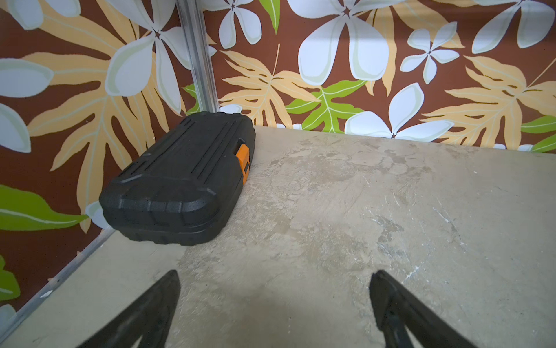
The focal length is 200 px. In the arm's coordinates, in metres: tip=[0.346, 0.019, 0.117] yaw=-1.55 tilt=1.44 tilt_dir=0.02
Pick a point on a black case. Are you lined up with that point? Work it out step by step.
Black case: at (180, 180)
Where the gripper would land if lowered vertically: below the image
Offset right in the image ≈ -0.112 m
Offset up in the image ≈ 0.133 m
Image right, in the arm's axes = (cos(yaw), sin(yaw)) = (cos(-1.55), sin(-1.55)) = (0.021, -1.000)
Image up, in the arm's axes = (-sin(yaw), cos(yaw)) = (1.000, 0.021)
Move = offset right × image right + offset up × image up = -0.112 × (0.021, -1.000) + 0.133 × (1.000, 0.021) = (0.131, 0.115) m
New position = tip + move = (0.346, 0.019) + (0.131, 0.115) = (0.477, 0.134) m
Distance to move = √(0.131² + 0.115²) = 0.174 m
Lined up (within 0.02 m)? 0.174 ≥ 0.02, so no
